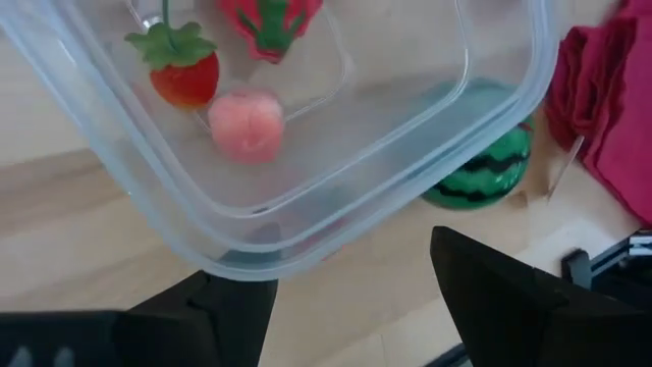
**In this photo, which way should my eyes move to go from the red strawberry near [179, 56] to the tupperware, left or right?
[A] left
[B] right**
[B]

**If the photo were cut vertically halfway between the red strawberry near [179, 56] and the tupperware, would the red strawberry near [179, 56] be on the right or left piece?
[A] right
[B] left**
[B]

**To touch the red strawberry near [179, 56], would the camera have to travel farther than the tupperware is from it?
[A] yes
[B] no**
[B]

